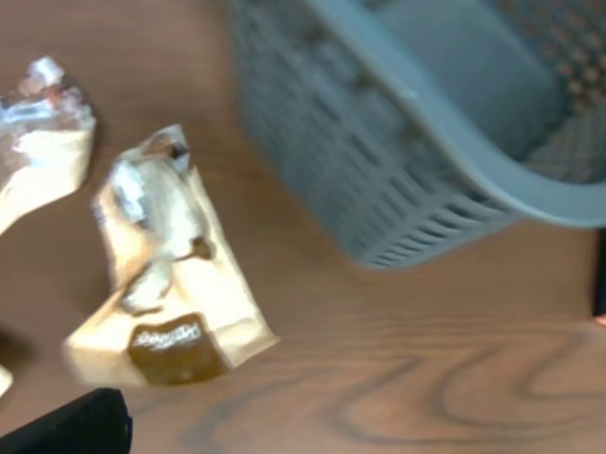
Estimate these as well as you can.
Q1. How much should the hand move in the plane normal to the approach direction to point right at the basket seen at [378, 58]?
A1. right: 0.009 m; up: 0.055 m

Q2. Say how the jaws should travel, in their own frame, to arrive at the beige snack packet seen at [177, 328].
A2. left: 0.143 m; down: 0.155 m; forward: 0.245 m

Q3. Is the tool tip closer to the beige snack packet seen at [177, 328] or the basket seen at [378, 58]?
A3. the basket

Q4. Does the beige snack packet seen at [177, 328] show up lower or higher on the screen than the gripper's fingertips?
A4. higher

